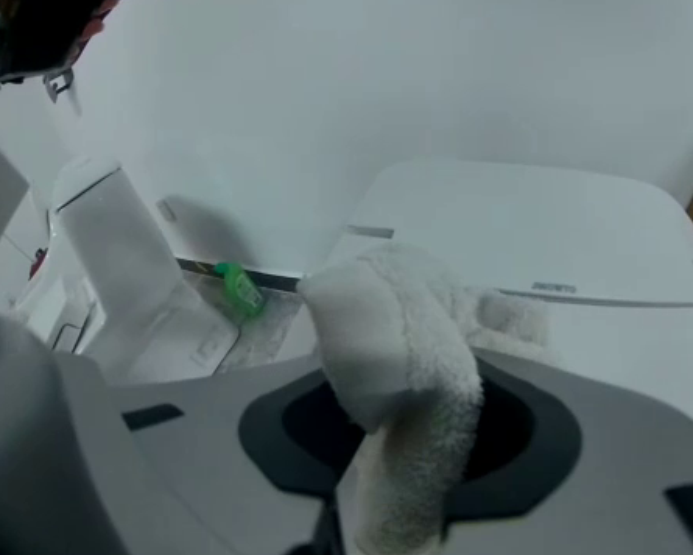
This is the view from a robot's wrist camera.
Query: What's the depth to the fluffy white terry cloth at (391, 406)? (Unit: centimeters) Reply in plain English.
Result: Somewhere near 8.1cm.
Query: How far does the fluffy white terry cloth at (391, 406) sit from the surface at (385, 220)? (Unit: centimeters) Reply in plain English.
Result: Estimated: 17.5cm.
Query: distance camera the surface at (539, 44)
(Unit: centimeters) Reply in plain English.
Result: It's roughly 13.8cm from the lens.
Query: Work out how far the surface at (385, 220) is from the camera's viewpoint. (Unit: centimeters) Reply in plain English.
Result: Close to 22.2cm.
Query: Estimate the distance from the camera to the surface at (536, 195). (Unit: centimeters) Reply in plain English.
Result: Roughly 17.8cm from the viewpoint.
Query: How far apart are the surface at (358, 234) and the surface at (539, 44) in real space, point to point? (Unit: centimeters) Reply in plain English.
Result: Roughly 34.2cm.
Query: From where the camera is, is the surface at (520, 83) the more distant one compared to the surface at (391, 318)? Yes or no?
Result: Yes
